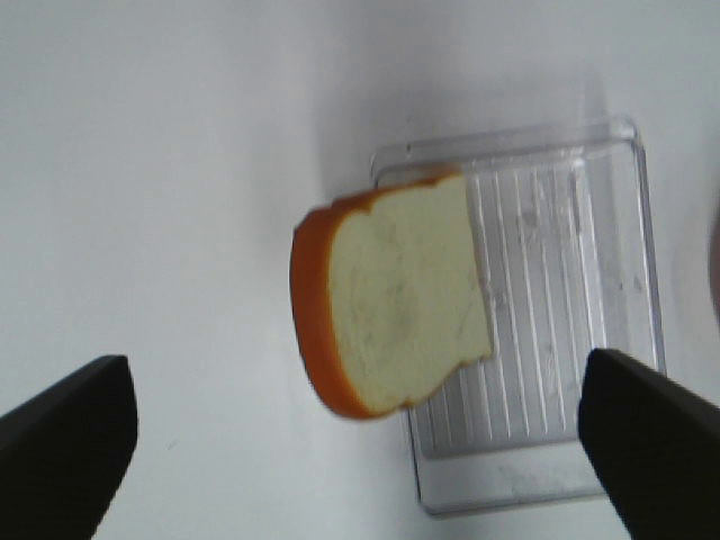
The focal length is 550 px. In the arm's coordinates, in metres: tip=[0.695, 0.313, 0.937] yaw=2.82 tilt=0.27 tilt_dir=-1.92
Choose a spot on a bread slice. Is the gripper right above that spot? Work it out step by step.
Bread slice: at (388, 304)
Where the gripper would land: (351, 306)
Offset right in the image ~ 0.017 m
Offset up in the image ~ -0.004 m
Image right, in the arm's axes = (cos(yaw), sin(yaw)) = (cos(2.82), sin(2.82)) = (-0.949, 0.316)
Image up, in the arm's axes = (-sin(yaw), cos(yaw)) = (-0.316, -0.949)
Move = offset right * image right + offset up * image up = 0.017 * (-0.949, 0.316) + (-0.004) * (-0.316, -0.949) = (-0.015, 0.009) m
Goal = tip + move = (0.695, 0.313) + (-0.015, 0.009) = (0.680, 0.322) m
Distance to move = sqrt((-0.015)**2 + 0.009**2) = 0.017 m
Lined up (within 0.02 m)? 0.017 < 0.02, so yes
